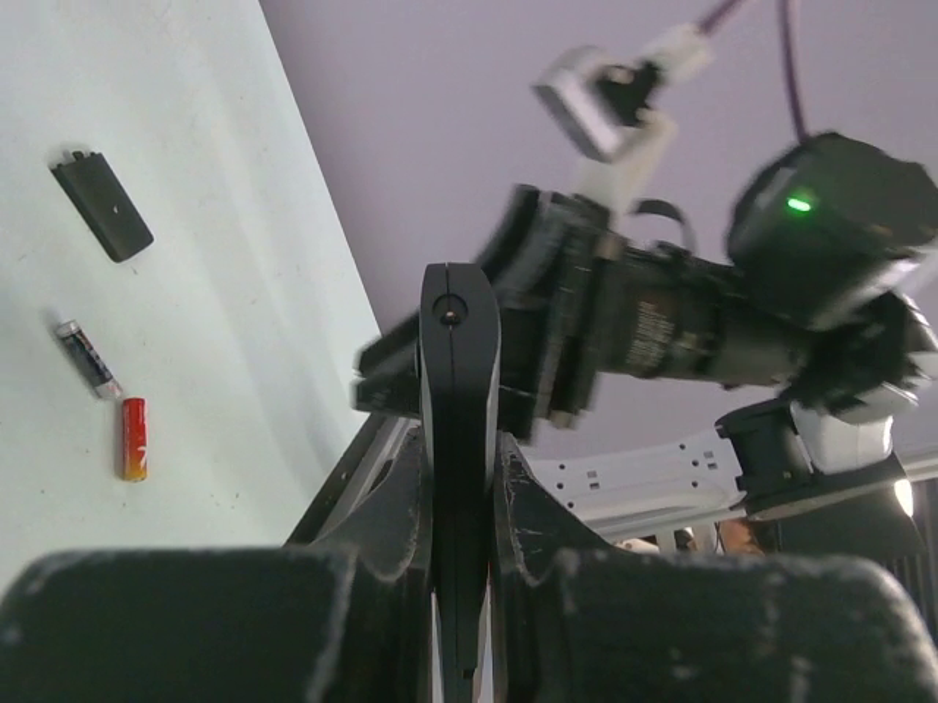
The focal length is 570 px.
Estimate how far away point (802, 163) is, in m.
0.204
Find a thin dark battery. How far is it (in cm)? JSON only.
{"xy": [82, 355], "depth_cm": 28.2}
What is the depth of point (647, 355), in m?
0.252
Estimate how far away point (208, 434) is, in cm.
36.2
